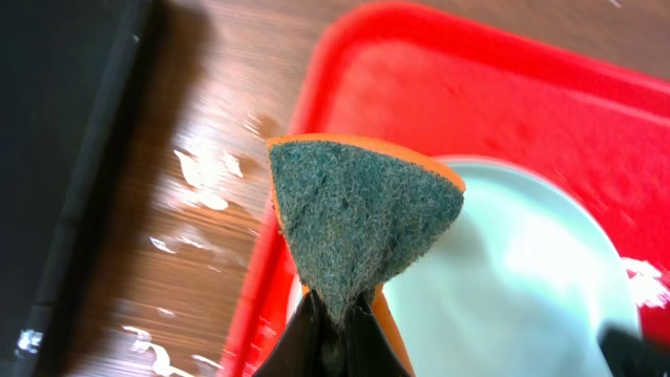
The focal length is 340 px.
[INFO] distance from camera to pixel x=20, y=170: 201 mm
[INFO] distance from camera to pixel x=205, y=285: 203 mm
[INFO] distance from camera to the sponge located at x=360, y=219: 86 mm
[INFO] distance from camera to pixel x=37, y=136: 202 mm
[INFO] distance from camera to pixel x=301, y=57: 210 mm
